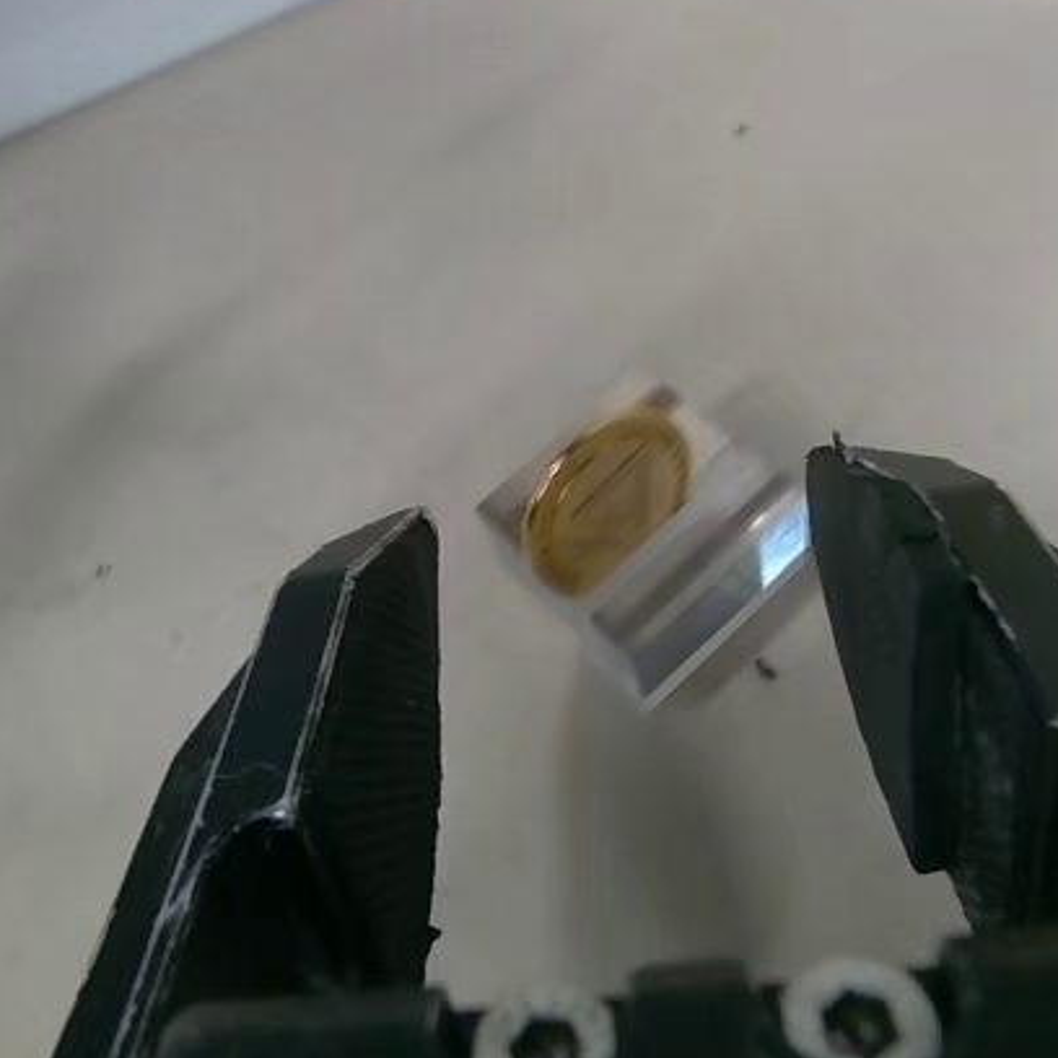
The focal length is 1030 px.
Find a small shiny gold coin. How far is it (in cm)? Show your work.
Location: (621, 475)
Opposite edges: (533, 561), (678, 428)
Span in the image = √((678 − 533)² + (561 − 428)²) = 197 px
Real span ≈ 2.4 cm
Depth = focal length × real span / span in the image = 1030 × 2.4 / 197 = 12.5 cm
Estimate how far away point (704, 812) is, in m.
0.108
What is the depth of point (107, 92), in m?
0.214
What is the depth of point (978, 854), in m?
0.069
